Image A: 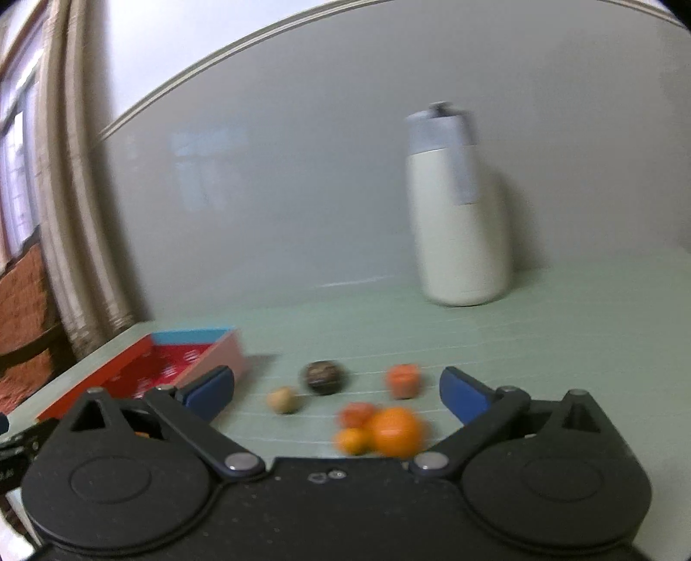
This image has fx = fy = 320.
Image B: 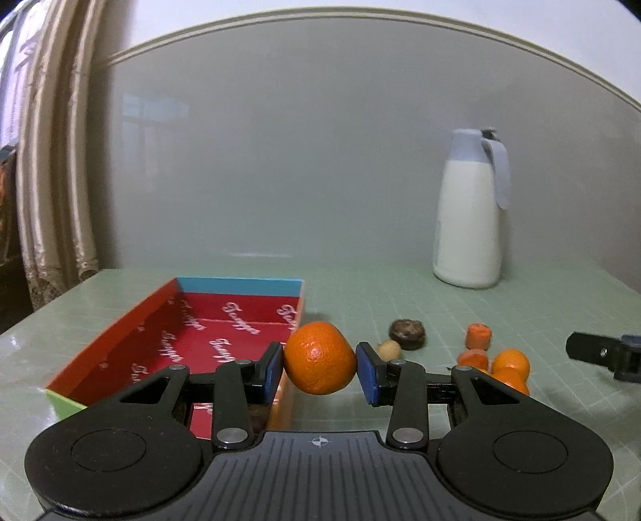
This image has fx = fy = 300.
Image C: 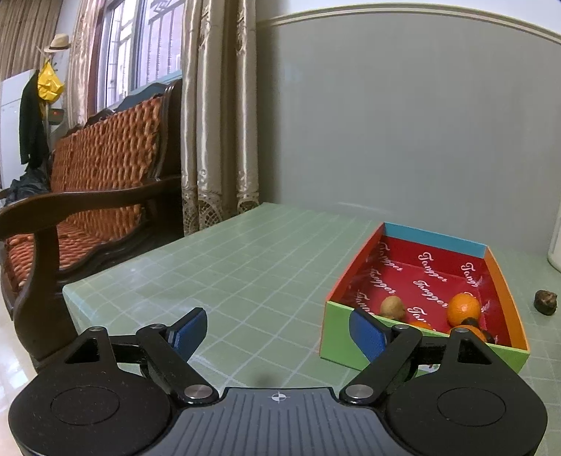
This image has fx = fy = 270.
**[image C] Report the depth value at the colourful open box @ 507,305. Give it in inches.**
7.4

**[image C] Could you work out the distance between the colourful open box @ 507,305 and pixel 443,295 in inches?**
4.3

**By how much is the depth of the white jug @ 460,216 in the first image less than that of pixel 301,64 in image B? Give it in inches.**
4.5

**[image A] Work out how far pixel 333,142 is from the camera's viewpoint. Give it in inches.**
20.2

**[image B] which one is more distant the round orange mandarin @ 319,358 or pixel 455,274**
pixel 455,274

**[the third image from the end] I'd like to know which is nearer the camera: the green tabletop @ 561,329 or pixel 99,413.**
pixel 99,413

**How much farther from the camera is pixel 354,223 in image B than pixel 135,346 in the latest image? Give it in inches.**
19.5

